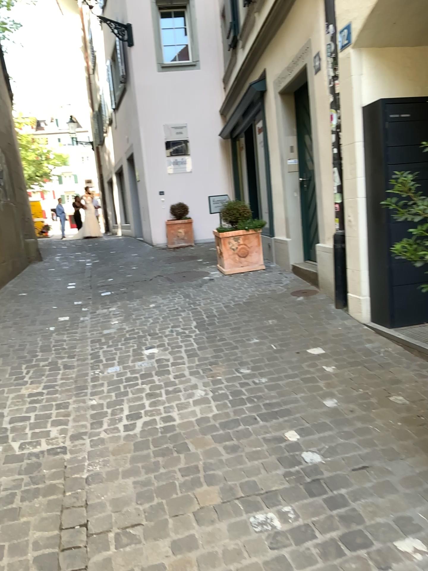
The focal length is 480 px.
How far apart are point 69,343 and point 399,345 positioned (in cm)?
267

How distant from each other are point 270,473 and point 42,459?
45.1 inches

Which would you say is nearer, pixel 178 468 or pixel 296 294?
pixel 178 468

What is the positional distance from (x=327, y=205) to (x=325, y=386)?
6.54 ft

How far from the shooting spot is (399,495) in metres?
1.93

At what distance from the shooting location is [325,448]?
228 cm

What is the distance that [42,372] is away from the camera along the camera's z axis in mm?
3494

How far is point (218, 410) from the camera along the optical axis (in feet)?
8.98

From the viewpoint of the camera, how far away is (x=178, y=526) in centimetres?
187

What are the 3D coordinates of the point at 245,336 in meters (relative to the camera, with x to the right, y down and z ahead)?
(0.25, 0.43, 3.89)

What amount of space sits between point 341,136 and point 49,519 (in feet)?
11.2

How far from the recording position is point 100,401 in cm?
298

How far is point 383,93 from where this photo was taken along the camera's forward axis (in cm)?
364

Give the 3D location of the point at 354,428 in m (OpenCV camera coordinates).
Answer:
(0.71, 0.74, 2.43)

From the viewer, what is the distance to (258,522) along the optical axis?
1.85 metres

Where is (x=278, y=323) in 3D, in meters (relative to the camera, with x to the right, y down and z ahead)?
(0.55, 0.34, 4.11)

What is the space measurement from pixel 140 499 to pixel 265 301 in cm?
292

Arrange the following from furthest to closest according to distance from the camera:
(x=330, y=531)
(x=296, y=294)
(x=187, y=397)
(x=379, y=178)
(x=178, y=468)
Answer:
(x=296, y=294) → (x=379, y=178) → (x=187, y=397) → (x=178, y=468) → (x=330, y=531)

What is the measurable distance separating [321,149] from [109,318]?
2.59 m

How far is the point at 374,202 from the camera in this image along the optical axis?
12.1 ft

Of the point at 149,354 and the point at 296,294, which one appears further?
the point at 296,294

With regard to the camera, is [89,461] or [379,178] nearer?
[89,461]

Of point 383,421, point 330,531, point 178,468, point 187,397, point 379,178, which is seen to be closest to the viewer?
point 330,531
